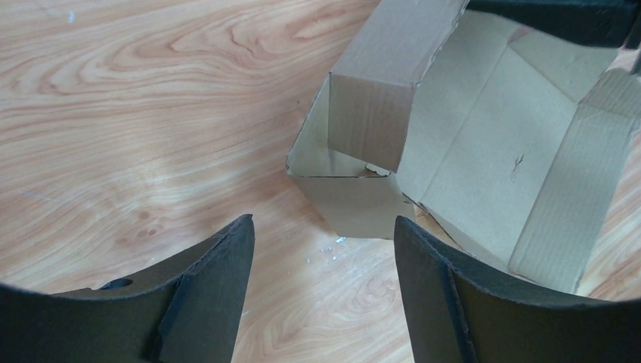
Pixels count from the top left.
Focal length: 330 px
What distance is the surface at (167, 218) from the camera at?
Approximately 19.8 cm
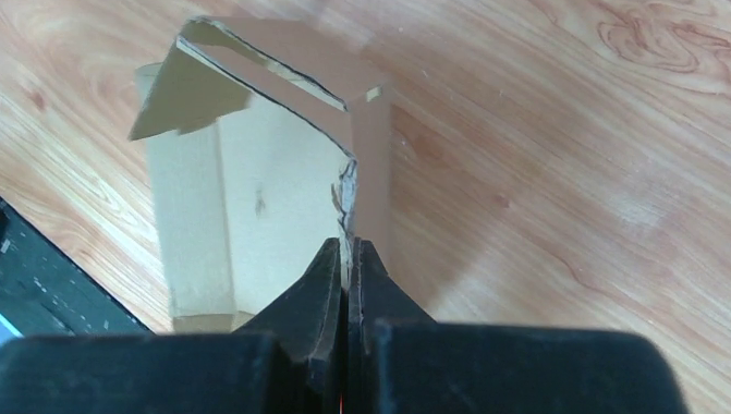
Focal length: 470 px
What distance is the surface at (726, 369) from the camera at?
Approximately 24.3 cm
